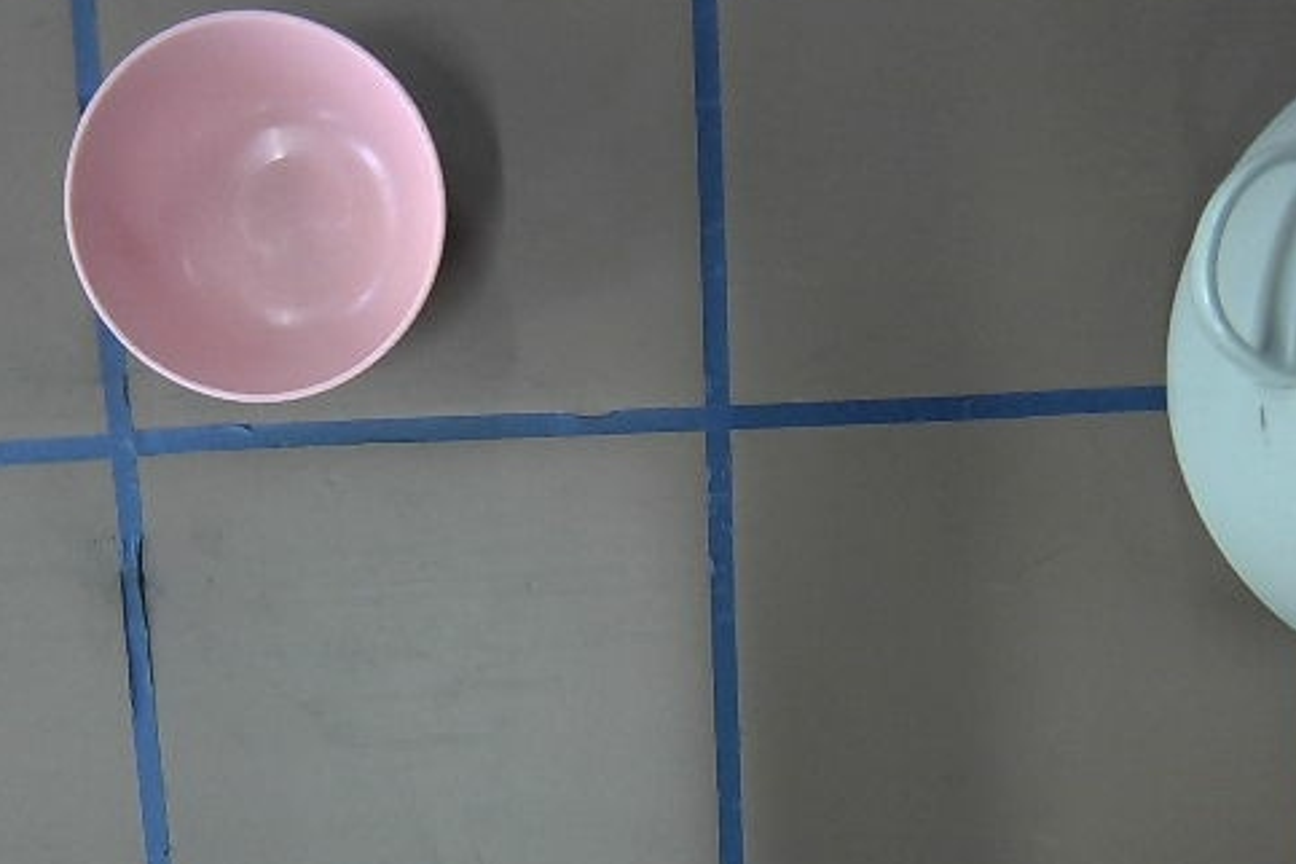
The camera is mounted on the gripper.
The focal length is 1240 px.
Query: How wide should I open the fingers to get around the pink empty bowl at pixel x=256, y=205?
Result: Approx. 0.135 m.
Query: How far does the pink empty bowl at pixel x=256, y=205 lie from the point of view of this shot?
Result: Approx. 0.481 m.
